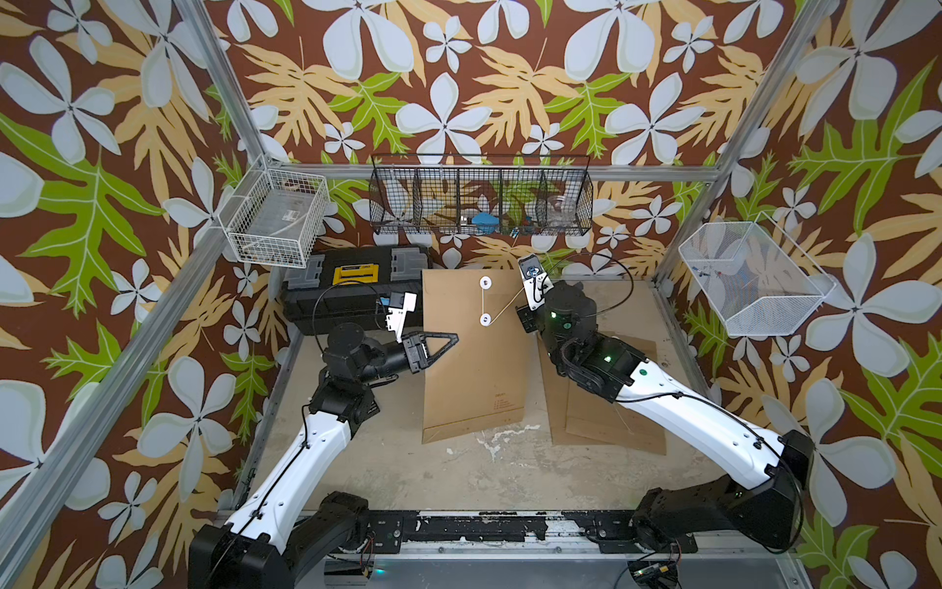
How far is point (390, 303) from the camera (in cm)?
63.4
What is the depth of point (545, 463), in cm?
85.2
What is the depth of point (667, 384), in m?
0.480
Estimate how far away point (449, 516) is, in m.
0.782
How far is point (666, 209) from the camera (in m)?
1.061
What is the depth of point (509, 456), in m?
0.859
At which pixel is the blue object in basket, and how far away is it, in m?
(487, 222), 0.961 m
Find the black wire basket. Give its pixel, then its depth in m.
(460, 195), 0.991 m
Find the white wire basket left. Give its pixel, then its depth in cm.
(274, 217), 86.3 cm
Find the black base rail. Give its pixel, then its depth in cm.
(611, 530), 76.1 cm
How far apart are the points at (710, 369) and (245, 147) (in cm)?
135.4
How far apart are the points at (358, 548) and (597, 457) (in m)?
0.565
